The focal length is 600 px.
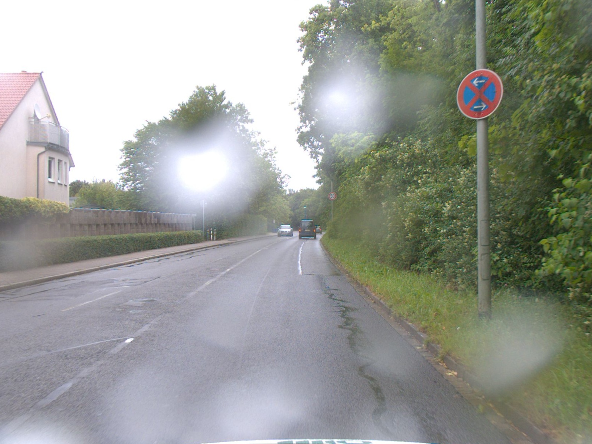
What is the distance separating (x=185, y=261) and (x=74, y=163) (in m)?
21.8

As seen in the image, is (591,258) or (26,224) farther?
(26,224)

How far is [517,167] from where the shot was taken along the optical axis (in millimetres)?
7829

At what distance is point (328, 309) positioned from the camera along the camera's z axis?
10.5 meters

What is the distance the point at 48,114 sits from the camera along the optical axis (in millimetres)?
36723

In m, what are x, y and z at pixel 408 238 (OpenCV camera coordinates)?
(2.62, 0.36, 13.92)

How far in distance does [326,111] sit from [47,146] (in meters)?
15.9

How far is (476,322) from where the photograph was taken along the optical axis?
7379mm

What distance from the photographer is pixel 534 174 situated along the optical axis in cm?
746

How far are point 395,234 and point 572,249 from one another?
27.4 feet

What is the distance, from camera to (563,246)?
6.42 m

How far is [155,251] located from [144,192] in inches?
1157

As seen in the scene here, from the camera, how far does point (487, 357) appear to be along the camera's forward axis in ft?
19.5

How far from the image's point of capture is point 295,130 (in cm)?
3321

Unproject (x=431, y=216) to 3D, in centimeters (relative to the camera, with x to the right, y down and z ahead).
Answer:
(299, -12, 1318)

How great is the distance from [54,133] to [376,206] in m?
26.9

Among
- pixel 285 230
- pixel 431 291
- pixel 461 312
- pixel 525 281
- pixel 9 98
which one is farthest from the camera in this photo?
pixel 285 230

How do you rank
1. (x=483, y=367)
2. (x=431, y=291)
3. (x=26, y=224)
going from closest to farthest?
(x=483, y=367) < (x=431, y=291) < (x=26, y=224)

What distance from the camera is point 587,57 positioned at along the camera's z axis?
6.22m

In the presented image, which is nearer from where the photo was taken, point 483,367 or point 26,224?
point 483,367

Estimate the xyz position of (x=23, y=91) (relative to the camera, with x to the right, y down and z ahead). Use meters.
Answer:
(-15.30, -6.96, 33.39)

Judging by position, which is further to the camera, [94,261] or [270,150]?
[270,150]

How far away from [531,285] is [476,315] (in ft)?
6.28
